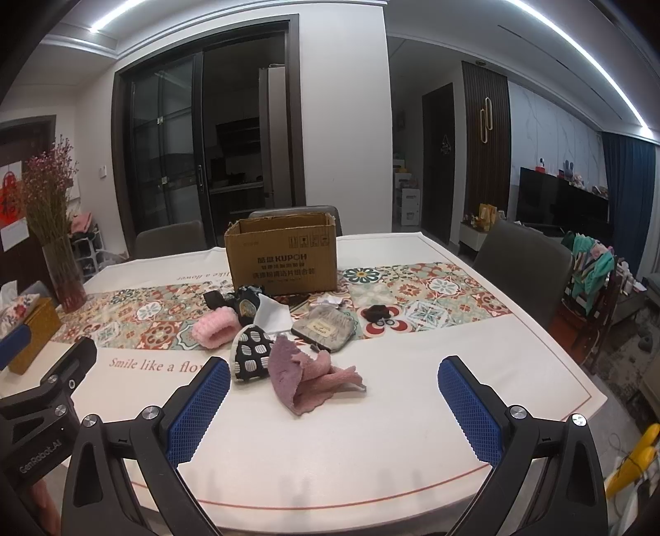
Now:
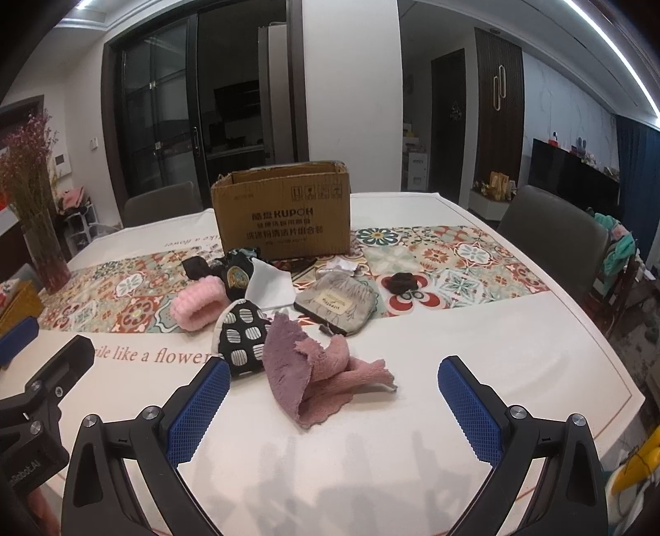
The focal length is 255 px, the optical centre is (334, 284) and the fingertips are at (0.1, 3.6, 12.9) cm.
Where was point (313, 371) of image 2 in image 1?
[303, 372]
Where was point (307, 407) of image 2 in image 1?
[299, 400]
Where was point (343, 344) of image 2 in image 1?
[326, 356]
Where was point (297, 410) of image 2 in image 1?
[292, 399]
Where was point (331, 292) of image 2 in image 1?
[320, 321]
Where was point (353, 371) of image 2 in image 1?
[332, 374]
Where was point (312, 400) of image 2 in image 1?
[303, 395]
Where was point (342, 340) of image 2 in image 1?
[327, 354]
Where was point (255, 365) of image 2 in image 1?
[262, 372]
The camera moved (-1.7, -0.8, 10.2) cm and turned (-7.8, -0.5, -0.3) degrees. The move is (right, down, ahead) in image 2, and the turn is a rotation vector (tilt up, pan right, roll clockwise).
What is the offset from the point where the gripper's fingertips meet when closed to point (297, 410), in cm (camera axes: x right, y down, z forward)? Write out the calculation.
Match in image 1: (292, 399)
Lens distortion: small
Corrected for the turn = (292, 399) rotated by (7.8, 0.5, 0.3) degrees = (296, 359)
Parallax in y = 359 - 410 = -51 px
Pixels from centre = 359 - 284 = 75 px
Depth = (focal length * move down - pixels from centre * move ahead) / parallax = (255 * (-0.8) - 75 * 10.2) / (-51) = (-204 - 765) / (-51) = -969 / (-51) = 19.0 cm
Right of the camera: about -3.0 cm
Down from the camera: about 10.4 cm
From the fingertips = (right, down, depth) - fingertips = (-3.0, 10.4, 19.0) - (0.1, 3.6, 12.9) = (-3.1, 6.8, 6.1) cm
Between the fingers? no
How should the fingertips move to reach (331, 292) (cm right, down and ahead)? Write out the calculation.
Match in image 1: (320, 321)
Lens distortion: small
Corrected for the turn = (320, 321) rotated by (7.8, 0.5, 0.3) degrees = (322, 286)
Parallax in x = 322 - 331 = -9 px, too small to triangulate
Depth: about 35.3 cm
Right of the camera = (x - centre x) * depth / focal length = (331 - 334) * 35.3 / 255 = -0.4 cm
Down from the camera = (y - centre y) * depth / focal length = (292 - 284) * 35.3 / 255 = 1.1 cm
From the fingertips = (right, down, depth) - fingertips = (-0.4, 1.1, 35.3) - (0.1, 3.6, 12.9) = (-0.5, -2.5, 22.4) cm
Between the fingers? no
